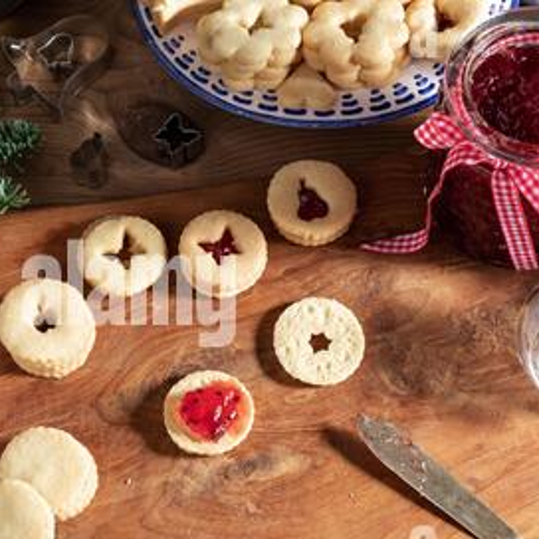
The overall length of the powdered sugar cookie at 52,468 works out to 5.2 centimeters.
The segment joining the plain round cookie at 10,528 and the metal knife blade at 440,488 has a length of 22.2 centimeters.
